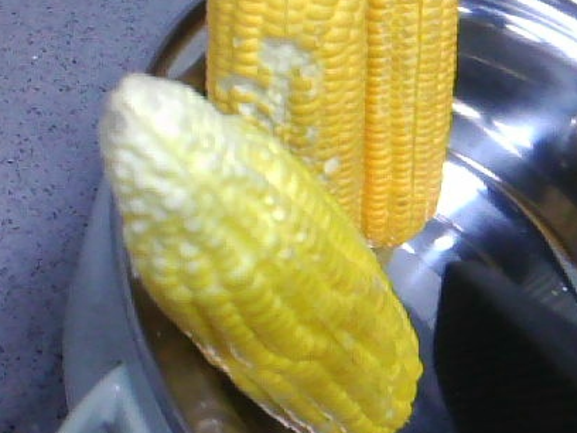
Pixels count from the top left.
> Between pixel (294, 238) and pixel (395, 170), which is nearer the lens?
pixel (294, 238)
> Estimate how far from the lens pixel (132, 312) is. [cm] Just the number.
16.5
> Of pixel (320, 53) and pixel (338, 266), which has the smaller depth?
pixel (338, 266)
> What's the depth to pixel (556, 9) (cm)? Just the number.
28.3
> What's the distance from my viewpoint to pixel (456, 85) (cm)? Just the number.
31.2
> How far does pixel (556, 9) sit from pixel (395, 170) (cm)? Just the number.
9.2
